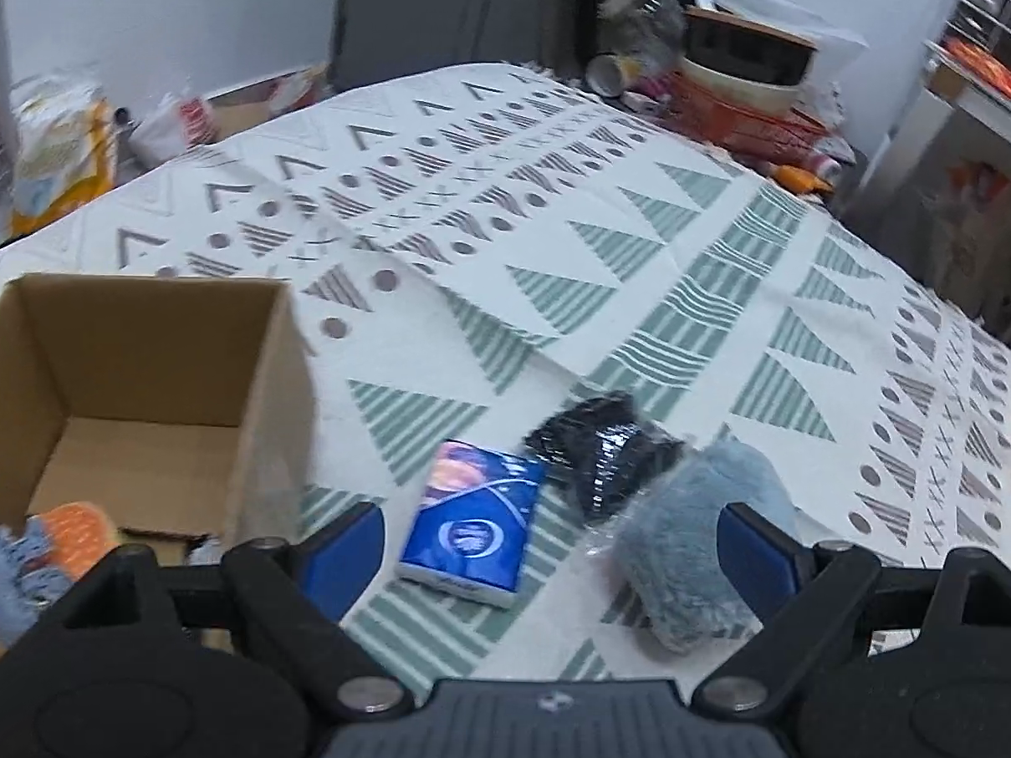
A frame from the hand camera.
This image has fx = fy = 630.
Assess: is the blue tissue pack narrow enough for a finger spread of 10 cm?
yes
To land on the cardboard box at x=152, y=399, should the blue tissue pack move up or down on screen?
up
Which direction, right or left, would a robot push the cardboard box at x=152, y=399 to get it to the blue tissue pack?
right
